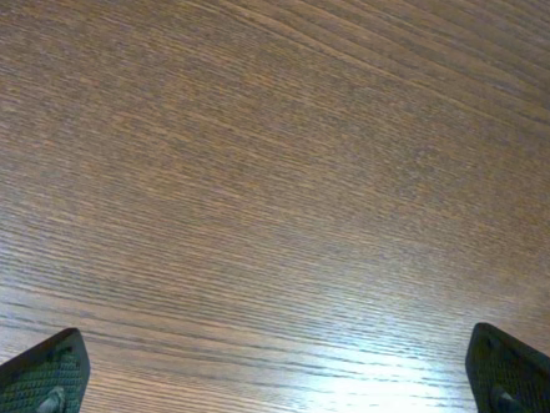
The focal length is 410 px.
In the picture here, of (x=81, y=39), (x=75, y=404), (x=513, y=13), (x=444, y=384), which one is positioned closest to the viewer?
(x=75, y=404)

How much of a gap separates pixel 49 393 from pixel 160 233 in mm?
113

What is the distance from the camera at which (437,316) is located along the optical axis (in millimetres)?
219

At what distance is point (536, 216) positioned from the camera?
0.706ft

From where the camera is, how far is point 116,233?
0.188 metres

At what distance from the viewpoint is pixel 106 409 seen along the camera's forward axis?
20.4 centimetres

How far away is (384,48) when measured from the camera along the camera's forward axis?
0.615ft

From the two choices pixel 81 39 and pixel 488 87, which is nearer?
pixel 81 39

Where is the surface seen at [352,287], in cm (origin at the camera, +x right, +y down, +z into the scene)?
(4.0, 4.2, 20.9)

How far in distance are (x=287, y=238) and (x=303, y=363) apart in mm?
69

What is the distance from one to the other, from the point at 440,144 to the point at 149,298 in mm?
162

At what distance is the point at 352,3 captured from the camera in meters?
0.182

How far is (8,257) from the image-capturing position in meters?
0.184

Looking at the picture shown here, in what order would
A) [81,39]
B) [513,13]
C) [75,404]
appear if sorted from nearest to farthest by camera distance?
[75,404], [81,39], [513,13]

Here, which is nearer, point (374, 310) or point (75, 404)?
point (75, 404)

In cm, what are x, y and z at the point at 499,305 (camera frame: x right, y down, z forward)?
(12.5, 5.5, 22.3)

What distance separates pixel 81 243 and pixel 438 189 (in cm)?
17.5

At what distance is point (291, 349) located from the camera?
0.211 metres

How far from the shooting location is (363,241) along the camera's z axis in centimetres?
20.5

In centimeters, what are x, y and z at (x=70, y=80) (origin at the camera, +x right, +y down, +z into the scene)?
(-8.7, -5.4, 17.3)

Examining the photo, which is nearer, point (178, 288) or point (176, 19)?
point (176, 19)

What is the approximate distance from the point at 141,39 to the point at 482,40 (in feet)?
0.521

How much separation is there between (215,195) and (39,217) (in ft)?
0.259
